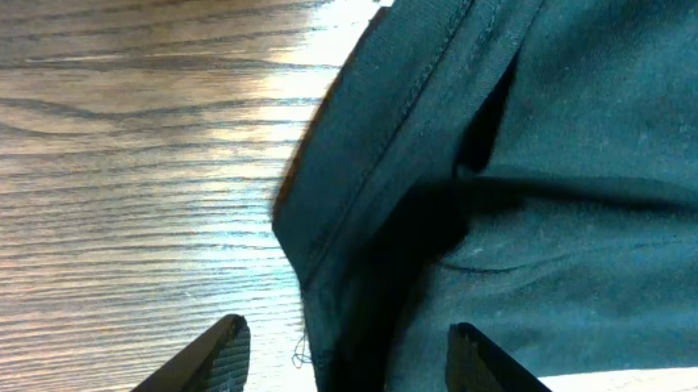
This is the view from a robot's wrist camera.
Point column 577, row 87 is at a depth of 11.6 cm.
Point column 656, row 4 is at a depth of 10.9 cm.
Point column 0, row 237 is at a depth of 12.4 cm.
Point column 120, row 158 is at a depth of 11.7 cm.
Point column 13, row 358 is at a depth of 14.9 cm.
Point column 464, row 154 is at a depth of 12.6 cm.
